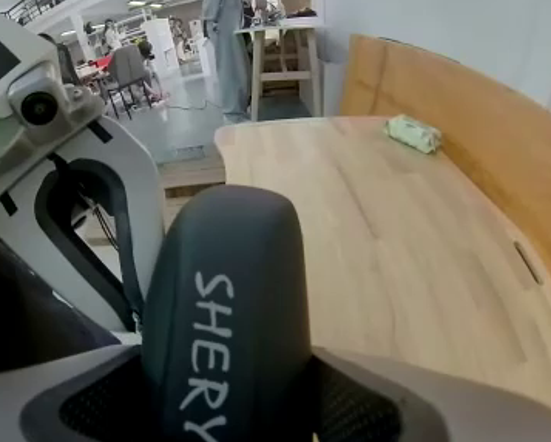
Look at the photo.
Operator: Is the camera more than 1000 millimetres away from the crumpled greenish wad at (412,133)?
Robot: No
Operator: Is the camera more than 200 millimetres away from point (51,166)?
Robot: No
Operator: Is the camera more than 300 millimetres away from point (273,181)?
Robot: Yes
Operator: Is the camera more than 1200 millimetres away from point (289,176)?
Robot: No
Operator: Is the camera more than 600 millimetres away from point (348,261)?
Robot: No
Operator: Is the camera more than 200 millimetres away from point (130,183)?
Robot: No
